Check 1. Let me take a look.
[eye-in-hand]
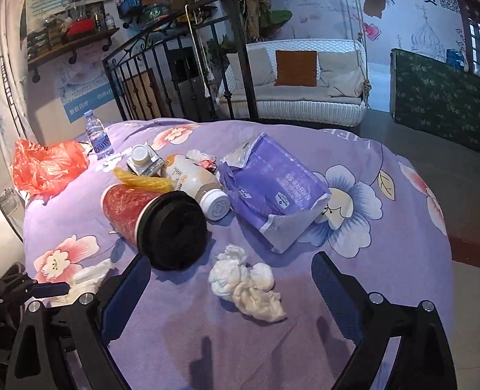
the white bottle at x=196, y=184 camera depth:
275 mm
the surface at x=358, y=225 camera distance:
208 mm
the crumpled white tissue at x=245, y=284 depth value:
168 mm
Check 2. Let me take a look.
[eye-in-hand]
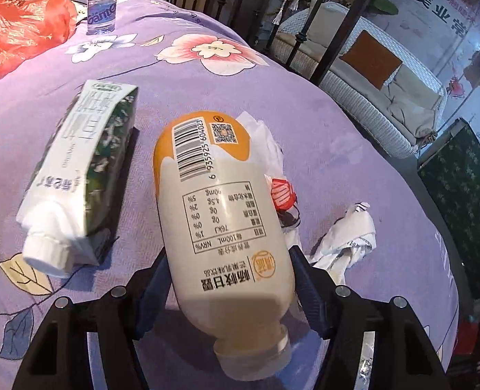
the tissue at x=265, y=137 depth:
151 mm
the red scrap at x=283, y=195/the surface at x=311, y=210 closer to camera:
the red scrap at x=283, y=195
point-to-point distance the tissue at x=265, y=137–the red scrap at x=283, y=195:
47 mm
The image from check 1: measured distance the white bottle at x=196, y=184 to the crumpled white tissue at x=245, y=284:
152 mm
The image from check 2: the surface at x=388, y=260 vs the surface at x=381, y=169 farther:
the surface at x=381, y=169
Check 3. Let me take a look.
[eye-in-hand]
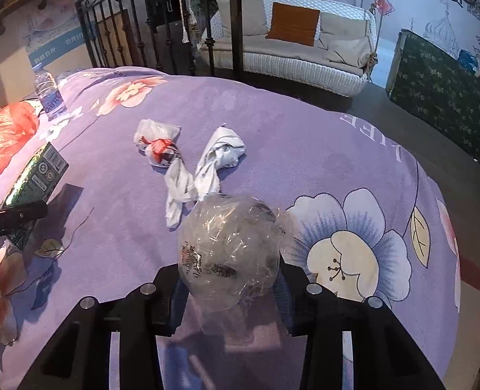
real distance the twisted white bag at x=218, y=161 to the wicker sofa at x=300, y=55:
1134 mm
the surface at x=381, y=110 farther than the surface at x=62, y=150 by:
1041 mm
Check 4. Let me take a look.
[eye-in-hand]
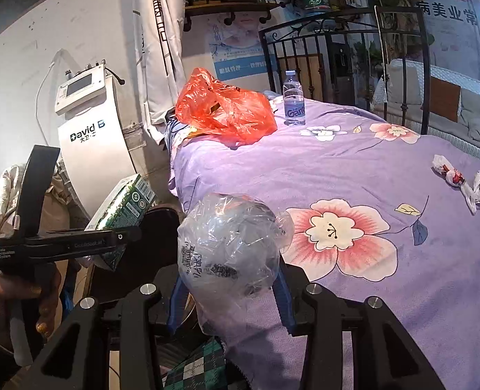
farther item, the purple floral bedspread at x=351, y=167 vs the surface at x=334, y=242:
the purple floral bedspread at x=351, y=167
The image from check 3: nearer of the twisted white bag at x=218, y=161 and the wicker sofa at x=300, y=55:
the twisted white bag
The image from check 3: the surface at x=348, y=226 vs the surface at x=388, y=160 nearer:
the surface at x=348, y=226
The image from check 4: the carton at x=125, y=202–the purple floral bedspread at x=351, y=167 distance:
373 mm
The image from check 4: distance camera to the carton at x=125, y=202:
225 mm
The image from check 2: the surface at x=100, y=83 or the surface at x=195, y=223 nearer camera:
the surface at x=195, y=223
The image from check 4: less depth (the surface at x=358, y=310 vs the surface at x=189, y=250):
the surface at x=358, y=310
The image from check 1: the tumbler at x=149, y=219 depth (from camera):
187 mm
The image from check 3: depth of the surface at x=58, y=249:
164 mm
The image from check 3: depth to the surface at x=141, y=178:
222 mm
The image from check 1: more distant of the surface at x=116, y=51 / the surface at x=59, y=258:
the surface at x=116, y=51
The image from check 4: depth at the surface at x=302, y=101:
628 mm
